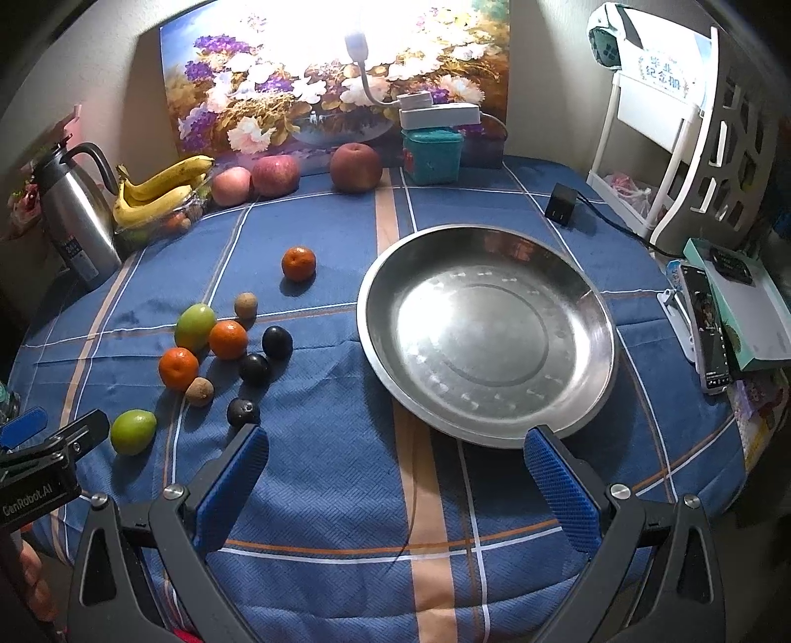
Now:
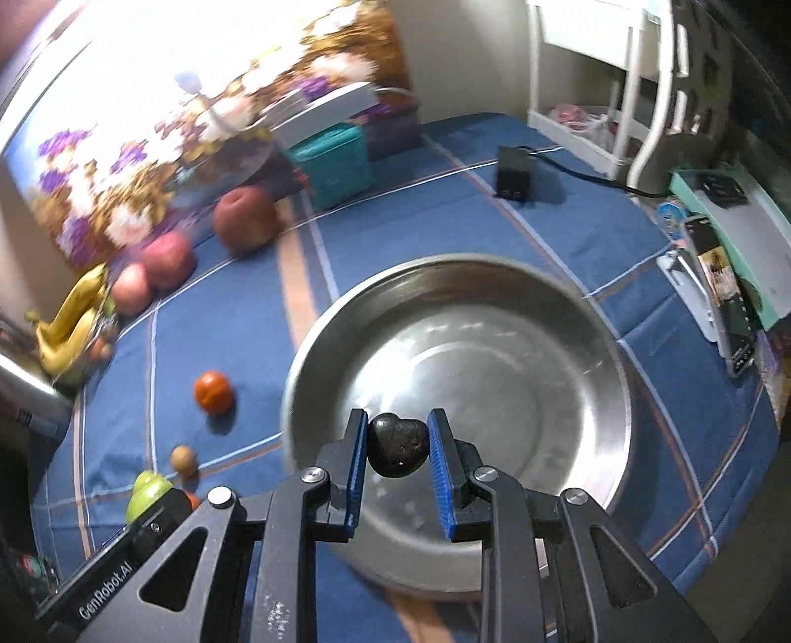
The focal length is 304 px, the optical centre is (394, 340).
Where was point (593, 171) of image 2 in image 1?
[624, 225]
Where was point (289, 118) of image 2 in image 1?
[416, 109]
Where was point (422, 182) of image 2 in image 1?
[494, 191]
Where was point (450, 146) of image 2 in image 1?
[520, 175]
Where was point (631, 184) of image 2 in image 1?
[651, 241]
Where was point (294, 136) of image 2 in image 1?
[414, 123]
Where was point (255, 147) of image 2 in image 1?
[378, 121]
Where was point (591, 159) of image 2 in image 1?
[626, 218]
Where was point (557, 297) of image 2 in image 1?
[573, 275]
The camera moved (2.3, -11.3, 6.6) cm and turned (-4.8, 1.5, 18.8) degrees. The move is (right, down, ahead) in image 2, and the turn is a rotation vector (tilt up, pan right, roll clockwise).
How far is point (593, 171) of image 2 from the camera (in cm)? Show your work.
In image 1: (624, 225)
Lens distortion: too large to triangulate
Depth by eye ≈ 31.1 cm
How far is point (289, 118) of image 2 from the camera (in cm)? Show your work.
In image 1: (416, 109)
Lens distortion: too large to triangulate
Depth by eye ≈ 24.4 cm
